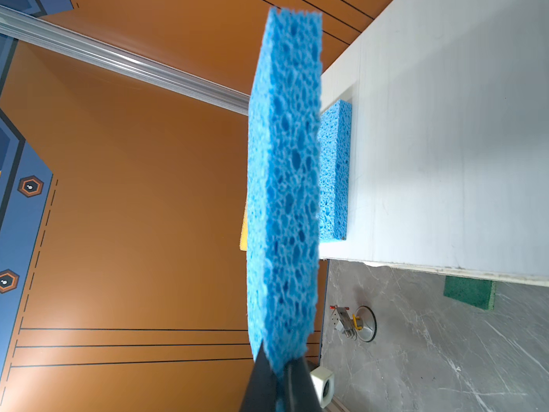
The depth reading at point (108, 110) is 26.7 inches.
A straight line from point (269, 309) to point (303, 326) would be 0.4 inches long.
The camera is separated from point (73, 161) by 25.4 inches.
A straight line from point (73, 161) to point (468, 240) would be 31.0 inches long.
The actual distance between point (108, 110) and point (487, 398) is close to 37.1 inches.
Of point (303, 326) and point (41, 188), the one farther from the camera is point (41, 188).
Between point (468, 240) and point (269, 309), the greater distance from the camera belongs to point (468, 240).
